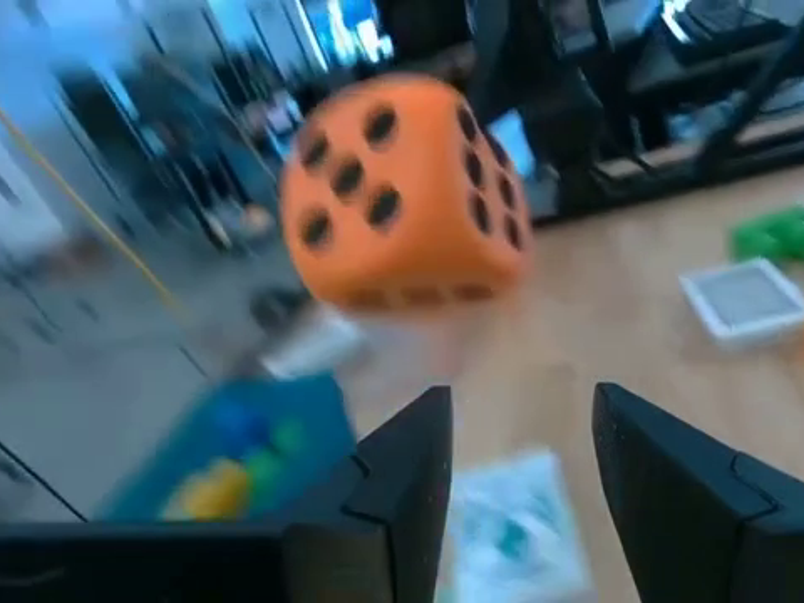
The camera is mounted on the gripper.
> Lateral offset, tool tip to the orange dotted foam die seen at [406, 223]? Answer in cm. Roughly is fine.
Looks like 3cm left.
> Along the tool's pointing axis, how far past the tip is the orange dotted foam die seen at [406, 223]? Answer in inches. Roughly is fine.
4in or so.
